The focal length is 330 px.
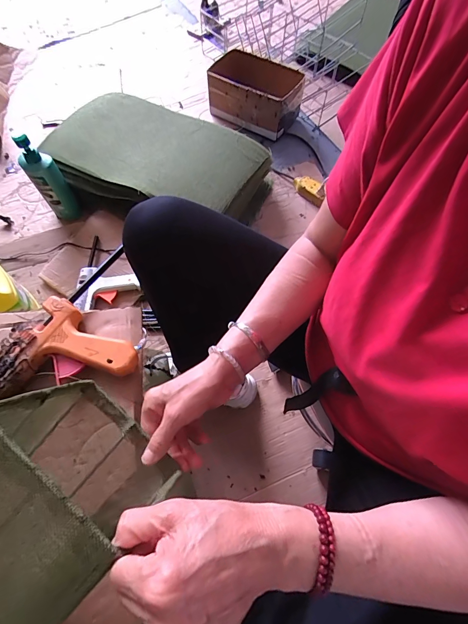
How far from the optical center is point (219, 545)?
0.680ft

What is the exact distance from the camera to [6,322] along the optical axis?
0.50 metres

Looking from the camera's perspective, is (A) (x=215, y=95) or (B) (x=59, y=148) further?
(A) (x=215, y=95)

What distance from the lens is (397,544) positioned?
0.801ft

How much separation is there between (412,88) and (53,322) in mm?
467

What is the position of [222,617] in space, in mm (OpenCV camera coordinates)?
(-7, 181, 196)

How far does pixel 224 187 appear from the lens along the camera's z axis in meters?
0.88

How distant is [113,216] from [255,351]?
2.463ft

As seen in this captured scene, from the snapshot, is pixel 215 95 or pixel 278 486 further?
pixel 215 95

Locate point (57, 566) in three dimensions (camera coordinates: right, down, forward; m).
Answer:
(-0.112, 0.162, 0.212)

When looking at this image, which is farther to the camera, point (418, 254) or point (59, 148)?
point (59, 148)

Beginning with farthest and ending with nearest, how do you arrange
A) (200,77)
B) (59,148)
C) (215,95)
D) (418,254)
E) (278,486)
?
(200,77), (215,95), (59,148), (278,486), (418,254)

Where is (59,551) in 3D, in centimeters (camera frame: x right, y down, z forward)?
(-11.1, 15.2, 21.2)

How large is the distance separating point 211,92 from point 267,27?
1.291 ft

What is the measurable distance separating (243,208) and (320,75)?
690 millimetres

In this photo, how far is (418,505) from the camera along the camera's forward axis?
11.27 inches

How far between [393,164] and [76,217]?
3.131ft

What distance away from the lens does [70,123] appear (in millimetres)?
976

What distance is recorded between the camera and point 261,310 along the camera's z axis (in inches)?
15.24

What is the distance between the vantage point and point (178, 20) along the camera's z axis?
4.744 feet

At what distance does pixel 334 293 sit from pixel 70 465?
0.39m

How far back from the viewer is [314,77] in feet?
3.88

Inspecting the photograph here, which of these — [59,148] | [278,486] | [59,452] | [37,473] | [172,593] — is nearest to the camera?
[172,593]
